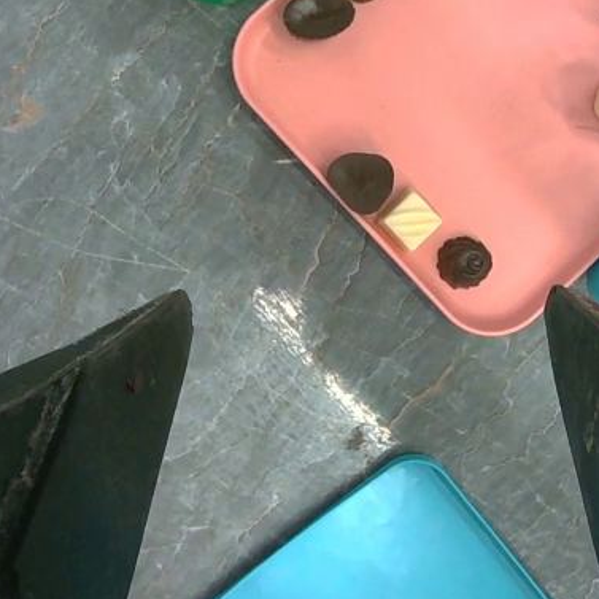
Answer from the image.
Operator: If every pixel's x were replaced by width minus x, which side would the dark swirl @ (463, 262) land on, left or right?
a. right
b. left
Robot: b.
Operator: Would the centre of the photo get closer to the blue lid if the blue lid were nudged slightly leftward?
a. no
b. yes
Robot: b.
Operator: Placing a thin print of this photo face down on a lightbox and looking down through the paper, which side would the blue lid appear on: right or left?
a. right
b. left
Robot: b.
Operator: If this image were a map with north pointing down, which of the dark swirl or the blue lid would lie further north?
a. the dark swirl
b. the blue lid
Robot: b.
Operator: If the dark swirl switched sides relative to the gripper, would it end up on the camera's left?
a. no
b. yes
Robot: b.
